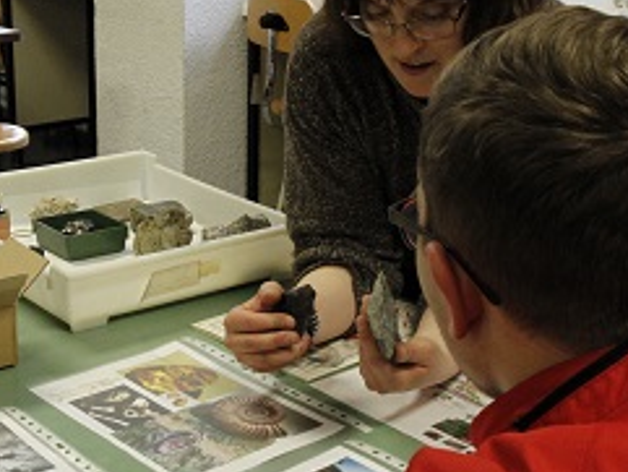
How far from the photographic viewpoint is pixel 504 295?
2.73 feet

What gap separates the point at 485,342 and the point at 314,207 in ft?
2.77

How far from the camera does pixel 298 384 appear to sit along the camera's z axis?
1417mm

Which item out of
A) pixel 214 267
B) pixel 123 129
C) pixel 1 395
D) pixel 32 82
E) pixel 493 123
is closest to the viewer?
pixel 493 123

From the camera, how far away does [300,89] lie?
5.73ft

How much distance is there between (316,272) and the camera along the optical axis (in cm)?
159

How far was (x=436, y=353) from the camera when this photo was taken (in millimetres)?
1359

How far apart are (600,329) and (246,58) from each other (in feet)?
10.2

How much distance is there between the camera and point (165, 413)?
4.33 ft

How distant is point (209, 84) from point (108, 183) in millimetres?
1754

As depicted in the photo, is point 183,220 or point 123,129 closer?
point 183,220

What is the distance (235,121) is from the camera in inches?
152

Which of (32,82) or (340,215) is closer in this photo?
(340,215)

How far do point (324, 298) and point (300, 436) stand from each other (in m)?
0.28

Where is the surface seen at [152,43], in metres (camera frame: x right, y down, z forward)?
(-0.54, -0.64, 3.78)

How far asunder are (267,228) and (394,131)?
0.24 m

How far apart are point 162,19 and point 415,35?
2291 millimetres

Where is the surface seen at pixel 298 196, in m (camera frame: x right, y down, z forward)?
(-0.02, -0.06, 1.72)

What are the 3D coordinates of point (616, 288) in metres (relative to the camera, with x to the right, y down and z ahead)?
(0.20, 0.04, 0.79)

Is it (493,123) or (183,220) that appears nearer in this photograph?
(493,123)

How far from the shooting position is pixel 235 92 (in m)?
3.83

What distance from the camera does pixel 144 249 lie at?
169cm

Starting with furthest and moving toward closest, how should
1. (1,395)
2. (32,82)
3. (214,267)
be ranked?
(32,82) > (214,267) > (1,395)
